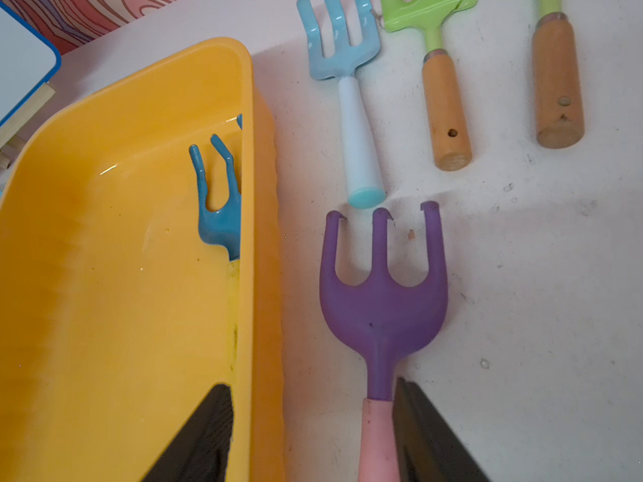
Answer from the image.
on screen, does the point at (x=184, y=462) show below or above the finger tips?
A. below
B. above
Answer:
A. below
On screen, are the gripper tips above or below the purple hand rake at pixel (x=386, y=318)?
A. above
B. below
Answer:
B. below
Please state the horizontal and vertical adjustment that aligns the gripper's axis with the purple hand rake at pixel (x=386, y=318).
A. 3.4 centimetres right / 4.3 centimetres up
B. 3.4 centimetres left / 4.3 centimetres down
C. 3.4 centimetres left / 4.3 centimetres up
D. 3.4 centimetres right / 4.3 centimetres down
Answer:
D. 3.4 centimetres right / 4.3 centimetres down
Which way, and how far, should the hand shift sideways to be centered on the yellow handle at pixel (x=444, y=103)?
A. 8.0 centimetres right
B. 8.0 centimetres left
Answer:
A. 8.0 centimetres right
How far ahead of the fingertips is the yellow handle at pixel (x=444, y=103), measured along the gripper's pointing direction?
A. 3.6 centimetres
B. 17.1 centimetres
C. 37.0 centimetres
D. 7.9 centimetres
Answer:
B. 17.1 centimetres
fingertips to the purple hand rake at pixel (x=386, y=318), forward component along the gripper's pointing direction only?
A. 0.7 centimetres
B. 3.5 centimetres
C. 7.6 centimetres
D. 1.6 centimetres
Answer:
C. 7.6 centimetres
